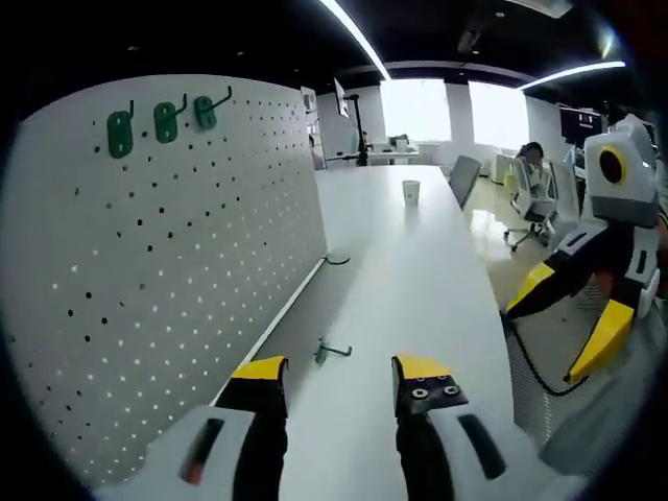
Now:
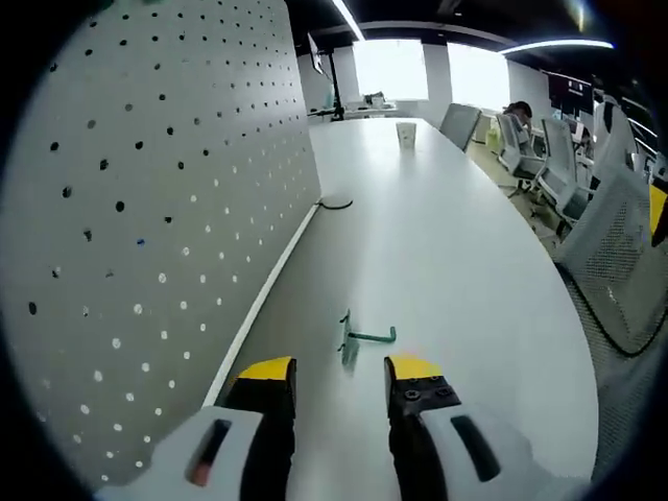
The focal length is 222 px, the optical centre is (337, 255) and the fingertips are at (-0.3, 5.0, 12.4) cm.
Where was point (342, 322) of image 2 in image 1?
[320, 340]
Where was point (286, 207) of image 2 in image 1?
[287, 258]
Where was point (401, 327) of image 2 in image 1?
[357, 348]
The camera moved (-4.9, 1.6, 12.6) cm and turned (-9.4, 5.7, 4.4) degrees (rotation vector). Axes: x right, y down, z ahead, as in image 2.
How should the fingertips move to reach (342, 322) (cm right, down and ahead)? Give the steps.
In image 1: (320, 340)
Lens distortion: small
Corrected for the turn = (320, 340) rotated by (9.4, -5.7, -4.4) degrees = (304, 303)
Shift in x = 304 - 342 = -38 px
Pixels from centre = 304 - 337 = -33 px
Depth = (focal length * move right - pixels from centre * move ahead) / shift = (222 * (-4.9) - (-33) * 12.6) / (-38) = (-1087.8 - (-415.8)) / (-38) = -672 / (-38) = 17.7 cm
Right of the camera ≈ 0.4 cm
Down from the camera ≈ 5.6 cm
Offset = (right, down, depth) - fingertips = (0.4, 5.6, 17.7) - (-0.3, 5.0, 12.4) = (0.7, 0.6, 5.3) cm
Between the fingers? no
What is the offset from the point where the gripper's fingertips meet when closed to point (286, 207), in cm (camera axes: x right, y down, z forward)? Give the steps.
In image 1: (287, 258)
Lens distortion: too large to triangulate
Estimated depth ≈ 25.8 cm
Right of the camera ≈ -6.2 cm
Down from the camera ≈ -5.8 cm
Offset = (right, down, depth) - fingertips = (-6.2, -5.8, 25.8) - (-0.3, 5.0, 12.4) = (-5.9, -10.8, 13.4) cm
Between the fingers? no
